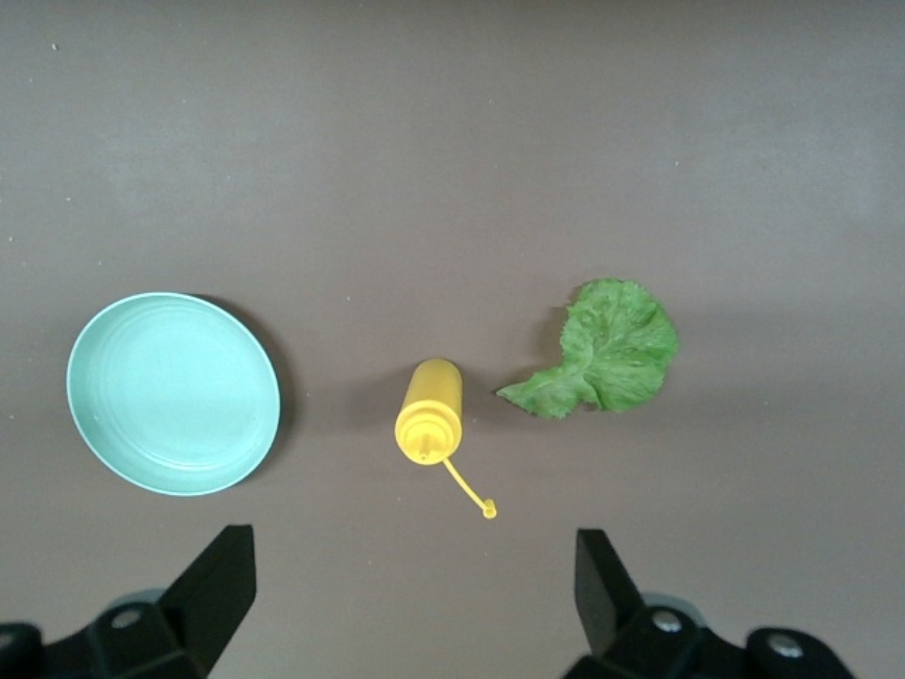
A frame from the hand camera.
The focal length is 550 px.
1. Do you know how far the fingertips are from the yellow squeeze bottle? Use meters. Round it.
0.21 m.
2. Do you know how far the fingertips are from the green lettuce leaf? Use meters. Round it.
0.38 m.
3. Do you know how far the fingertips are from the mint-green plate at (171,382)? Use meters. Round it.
0.44 m.
